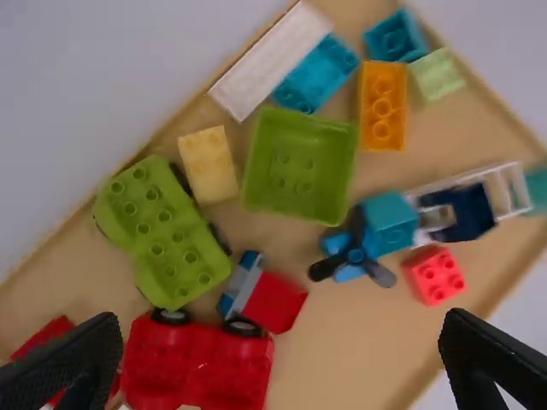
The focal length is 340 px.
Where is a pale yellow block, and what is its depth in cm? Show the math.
Pixel: (208, 164)
Edge pixels: (198, 130), (219, 202)
Size in the image = √((219 − 198)² + (202 − 130)²) = 75 px
Physical size ≈ 5.1 cm
Depth = focal length × physical size ÷ size in the image = 340 × 5.1 ÷ 75 = 23.1 cm
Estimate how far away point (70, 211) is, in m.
0.24
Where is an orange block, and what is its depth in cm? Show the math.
Pixel: (382, 107)
Edge pixels: (382, 61), (382, 150)
Size in the image = 150 − 61 = 89 px
Physical size ≈ 6.4 cm
Depth = focal length × physical size ÷ size in the image = 340 × 6.4 ÷ 89 = 24.4 cm
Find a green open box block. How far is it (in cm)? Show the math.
Pixel: (299, 162)
Edge pixels: (247, 155), (350, 177)
Size in the image = √((350 − 247)² + (177 − 155)²) = 105 px
Physical size ≈ 6.5 cm
Depth = focal length × physical size ÷ size in the image = 340 × 6.5 ÷ 105 = 21.0 cm
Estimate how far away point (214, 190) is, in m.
0.23
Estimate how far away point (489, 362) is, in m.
0.07
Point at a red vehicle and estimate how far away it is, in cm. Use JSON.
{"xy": [200, 364], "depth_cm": 21.5}
